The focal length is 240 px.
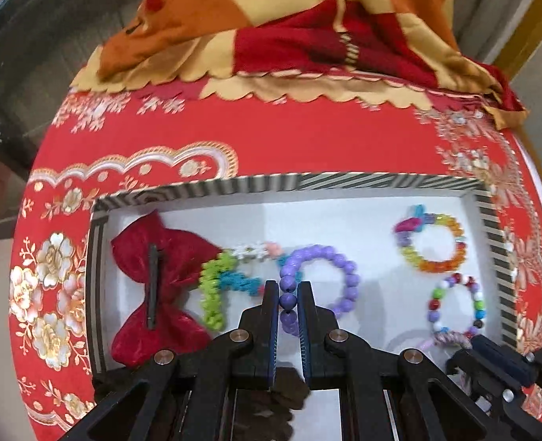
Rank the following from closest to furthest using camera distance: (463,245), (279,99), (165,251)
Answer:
(165,251) < (463,245) < (279,99)

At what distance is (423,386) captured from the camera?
0.046 m

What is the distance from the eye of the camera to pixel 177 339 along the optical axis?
121mm

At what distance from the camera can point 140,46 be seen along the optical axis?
22.9 cm

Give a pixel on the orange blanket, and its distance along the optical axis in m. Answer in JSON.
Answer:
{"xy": [289, 24], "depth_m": 0.236}

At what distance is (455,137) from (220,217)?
290 millimetres

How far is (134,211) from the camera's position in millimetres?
166

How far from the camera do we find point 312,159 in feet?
0.662

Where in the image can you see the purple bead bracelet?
[328,277]

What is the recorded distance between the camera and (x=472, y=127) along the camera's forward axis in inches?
9.46

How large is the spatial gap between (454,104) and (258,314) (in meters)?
0.374

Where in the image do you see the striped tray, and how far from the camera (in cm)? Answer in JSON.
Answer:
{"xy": [368, 181], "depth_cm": 16.2}

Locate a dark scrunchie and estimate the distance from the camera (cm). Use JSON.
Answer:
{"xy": [284, 408], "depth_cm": 11.7}

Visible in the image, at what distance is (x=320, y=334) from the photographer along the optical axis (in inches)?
3.12

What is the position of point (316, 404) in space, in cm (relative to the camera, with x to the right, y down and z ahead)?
(3.0, 12.8, 13.2)

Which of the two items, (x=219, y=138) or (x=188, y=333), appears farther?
(x=219, y=138)

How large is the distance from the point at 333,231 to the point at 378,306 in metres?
0.066

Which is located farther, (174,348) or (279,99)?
(279,99)

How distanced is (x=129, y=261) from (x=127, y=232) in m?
0.022

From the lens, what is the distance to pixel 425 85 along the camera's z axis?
0.251 m

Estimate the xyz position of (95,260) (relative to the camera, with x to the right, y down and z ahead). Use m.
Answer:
(-0.123, 0.026, 0.136)
